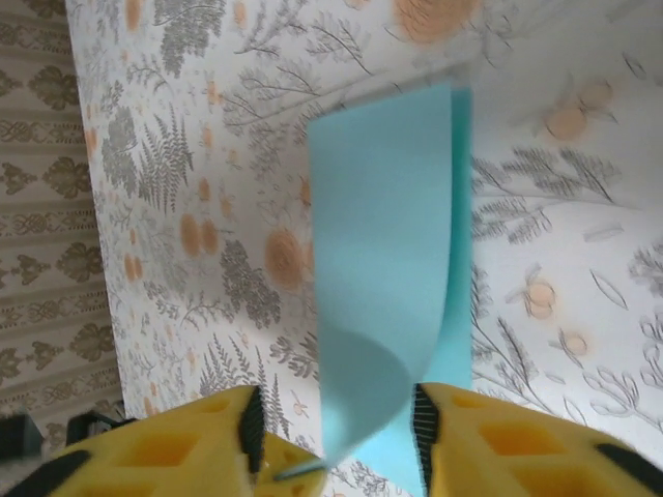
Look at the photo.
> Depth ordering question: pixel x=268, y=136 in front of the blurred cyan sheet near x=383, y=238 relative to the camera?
No
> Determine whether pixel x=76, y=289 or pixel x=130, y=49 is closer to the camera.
Closer: pixel x=130, y=49
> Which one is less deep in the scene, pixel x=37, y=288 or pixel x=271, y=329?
That would be pixel x=271, y=329.
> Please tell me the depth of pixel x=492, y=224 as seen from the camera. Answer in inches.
Estimated at 6.2 in.
